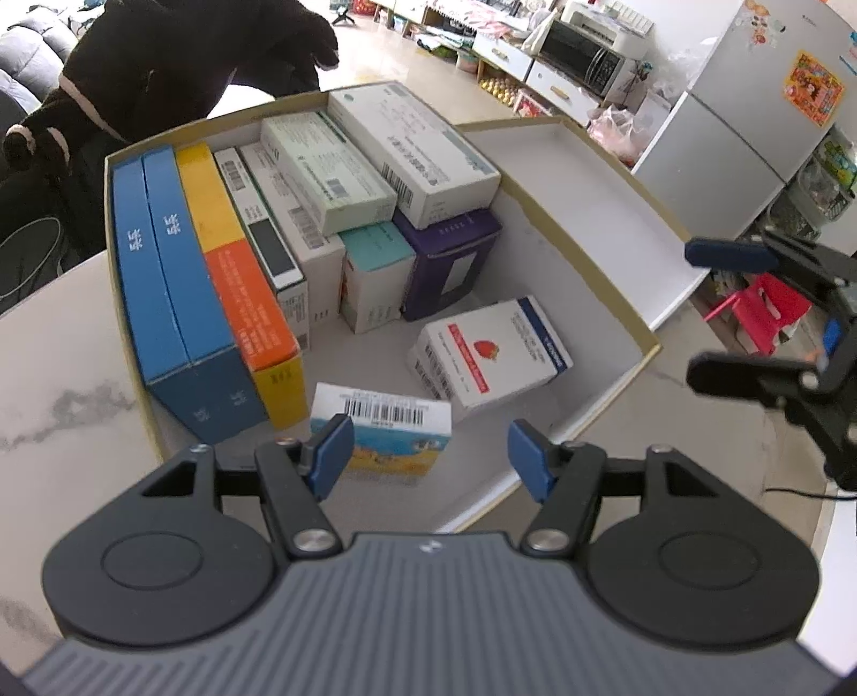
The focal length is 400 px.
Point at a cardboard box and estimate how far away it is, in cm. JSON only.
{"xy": [379, 257], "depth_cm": 23.3}
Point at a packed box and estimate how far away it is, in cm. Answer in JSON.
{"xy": [400, 433], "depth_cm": 18.0}
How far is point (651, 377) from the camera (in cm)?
33.5
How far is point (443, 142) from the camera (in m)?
0.249
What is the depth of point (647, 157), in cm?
136.2
